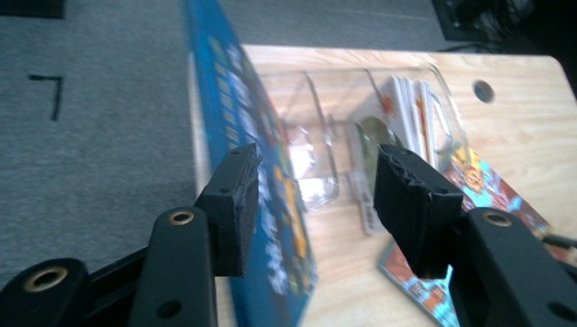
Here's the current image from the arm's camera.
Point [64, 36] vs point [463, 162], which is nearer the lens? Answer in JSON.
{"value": "point [463, 162]"}

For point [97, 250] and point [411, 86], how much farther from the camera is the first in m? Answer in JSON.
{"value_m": 0.549}

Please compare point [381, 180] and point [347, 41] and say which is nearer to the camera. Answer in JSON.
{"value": "point [381, 180]"}

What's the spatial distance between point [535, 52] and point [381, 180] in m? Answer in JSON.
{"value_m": 1.966}

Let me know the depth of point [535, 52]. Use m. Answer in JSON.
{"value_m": 1.510}

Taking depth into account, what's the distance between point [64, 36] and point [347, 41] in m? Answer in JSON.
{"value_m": 1.165}

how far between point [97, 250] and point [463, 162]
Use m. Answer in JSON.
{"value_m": 0.999}

